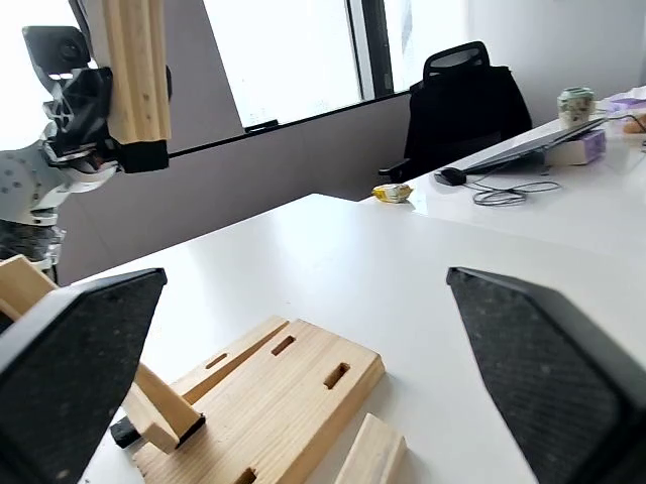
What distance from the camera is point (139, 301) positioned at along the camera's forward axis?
0.083 metres

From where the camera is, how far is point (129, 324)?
7.8 centimetres

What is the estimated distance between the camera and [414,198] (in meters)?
0.814

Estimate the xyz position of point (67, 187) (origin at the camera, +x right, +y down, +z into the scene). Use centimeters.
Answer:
(-26.3, -7.6, 32.2)

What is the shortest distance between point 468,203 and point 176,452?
2.306ft

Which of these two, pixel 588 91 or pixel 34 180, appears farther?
pixel 588 91

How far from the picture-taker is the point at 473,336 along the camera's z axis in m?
0.084

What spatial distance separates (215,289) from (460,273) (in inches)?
21.86

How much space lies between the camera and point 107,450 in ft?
1.064

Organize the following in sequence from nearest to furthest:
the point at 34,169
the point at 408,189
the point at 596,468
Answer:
the point at 596,468 → the point at 34,169 → the point at 408,189

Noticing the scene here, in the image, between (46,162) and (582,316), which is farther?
(46,162)

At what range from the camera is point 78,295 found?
0.210 feet

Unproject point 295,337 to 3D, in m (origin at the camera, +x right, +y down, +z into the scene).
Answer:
(-0.028, 0.099, 0.386)

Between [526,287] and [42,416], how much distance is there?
0.097m

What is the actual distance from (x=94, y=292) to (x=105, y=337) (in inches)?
0.41

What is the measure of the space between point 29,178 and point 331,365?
0.362m

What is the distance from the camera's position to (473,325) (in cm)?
8.3

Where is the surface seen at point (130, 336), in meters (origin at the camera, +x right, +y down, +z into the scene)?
(-0.048, 0.020, 0.078)

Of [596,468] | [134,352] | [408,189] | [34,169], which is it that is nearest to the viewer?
[596,468]

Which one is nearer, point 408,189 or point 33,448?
point 33,448

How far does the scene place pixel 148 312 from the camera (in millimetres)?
87

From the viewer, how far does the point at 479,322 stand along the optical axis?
0.263 ft
